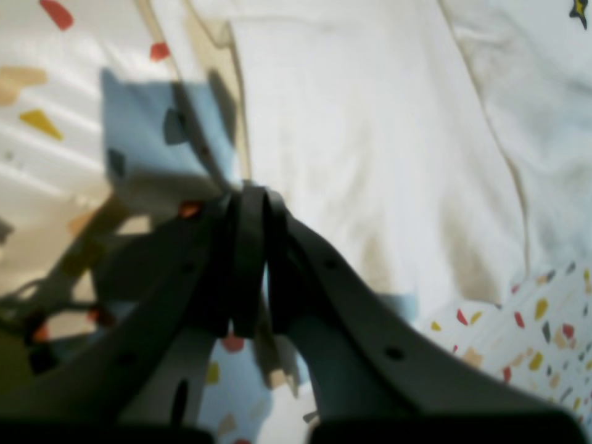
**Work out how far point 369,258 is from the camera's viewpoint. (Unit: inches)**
roughly 5.9 in

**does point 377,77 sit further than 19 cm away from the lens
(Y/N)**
N

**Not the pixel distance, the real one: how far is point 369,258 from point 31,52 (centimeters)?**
roughly 13.6 cm

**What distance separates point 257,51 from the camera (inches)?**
roughly 4.5 in

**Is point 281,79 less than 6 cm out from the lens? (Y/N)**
N

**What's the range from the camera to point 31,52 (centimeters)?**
roughly 7.9 cm

